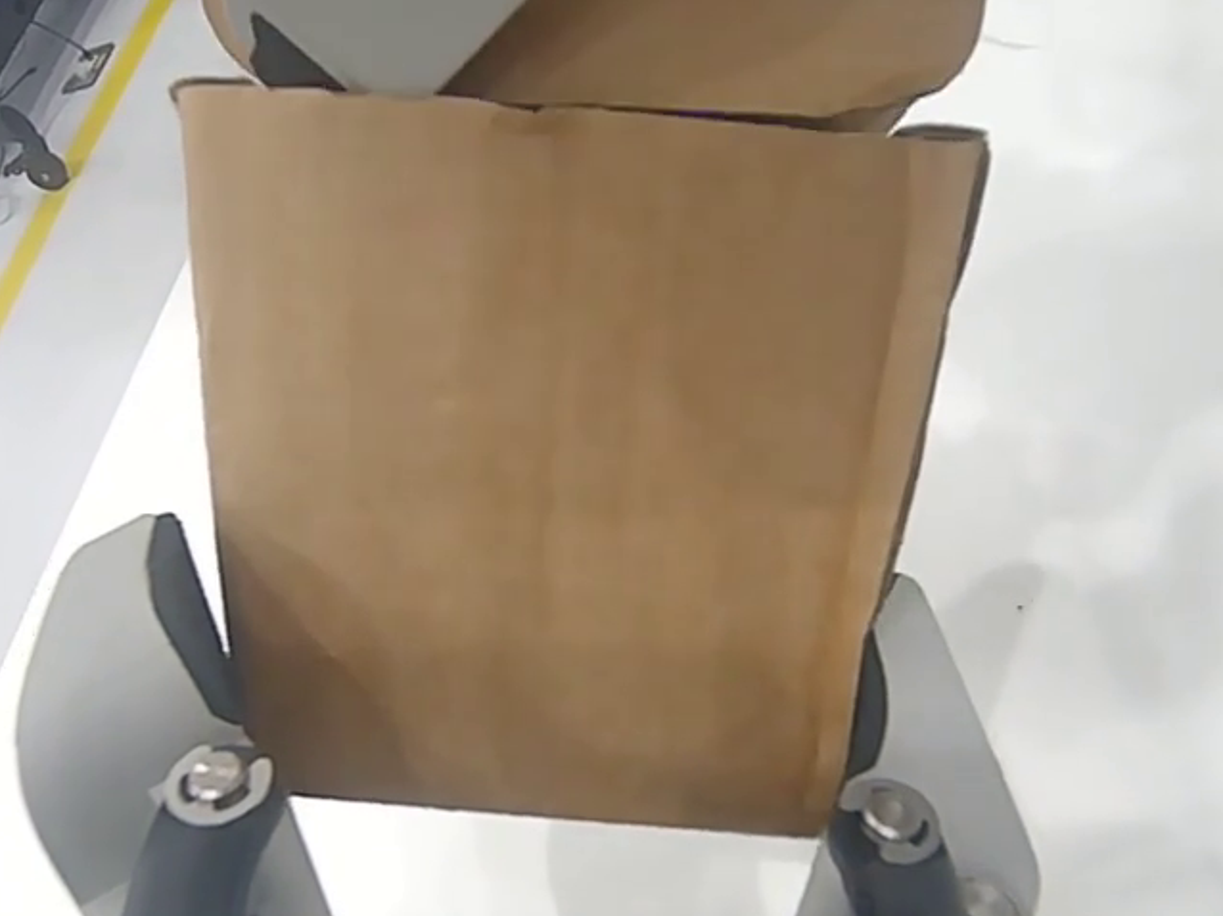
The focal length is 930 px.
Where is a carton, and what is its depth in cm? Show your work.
Position in the image: (560, 441)
Edge pixels: (199, 313), (938, 360)
Size in the image = √((938 - 199)² + (360 - 313)²) = 740 px
Actual size ≈ 8.0 cm
Depth = focal length × actual size / size in the image = 930 × 8.0 / 740 = 10.1 cm
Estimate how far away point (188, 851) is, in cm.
8.1
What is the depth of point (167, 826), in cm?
8.3
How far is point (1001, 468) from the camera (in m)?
0.210
